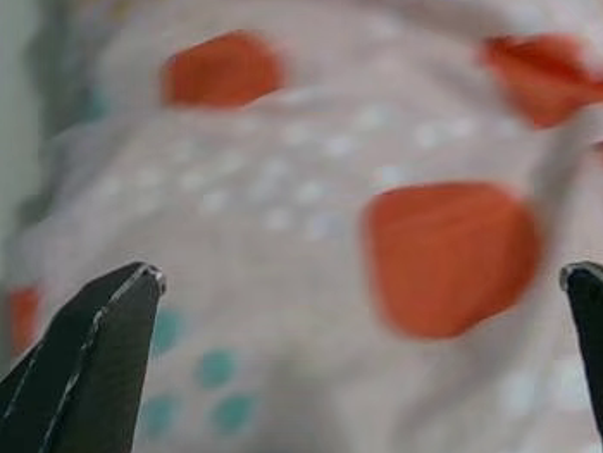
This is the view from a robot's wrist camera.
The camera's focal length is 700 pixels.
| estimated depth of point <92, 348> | 0.085 m |
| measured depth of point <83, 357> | 0.083 m |
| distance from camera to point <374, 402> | 0.207 m |
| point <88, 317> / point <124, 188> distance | 0.168 m |
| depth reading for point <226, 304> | 0.226 m |
